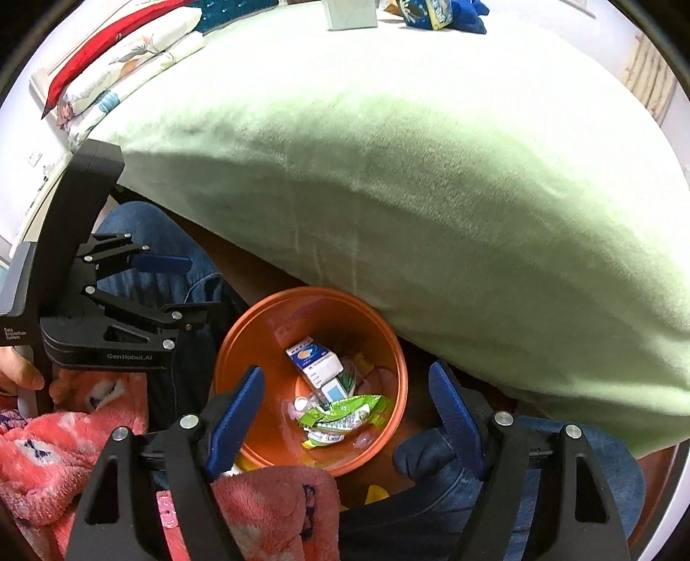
Compute the depth of the green-sheeted bed located at (431, 173) in camera coordinates.
=> 4.7 inches.
The spot at pixel (417, 224) or the spot at pixel (170, 151), farther from camera?
=> The spot at pixel (170, 151).
Depth check: which is nearer the camera, the spot at pixel (268, 314) or the spot at pixel (142, 342)?
=> The spot at pixel (142, 342).
please estimate depth for the spot at pixel (521, 195)
=> 3.9 inches.
Say the depth of the spot at pixel (138, 298).
=> 8.0 inches.
